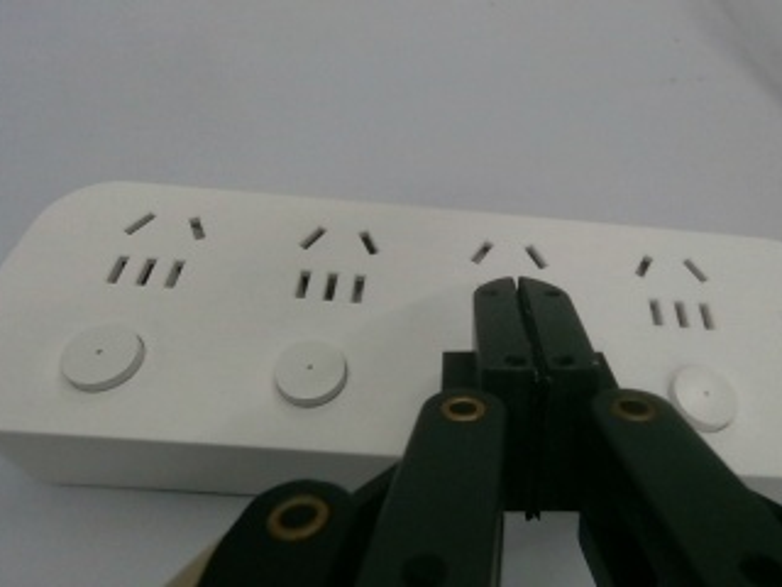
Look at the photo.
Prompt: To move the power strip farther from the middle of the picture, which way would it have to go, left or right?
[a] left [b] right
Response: a

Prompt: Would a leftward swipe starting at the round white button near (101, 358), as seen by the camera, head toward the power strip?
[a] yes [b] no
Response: b

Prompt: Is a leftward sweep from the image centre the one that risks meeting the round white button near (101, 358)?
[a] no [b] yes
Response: b

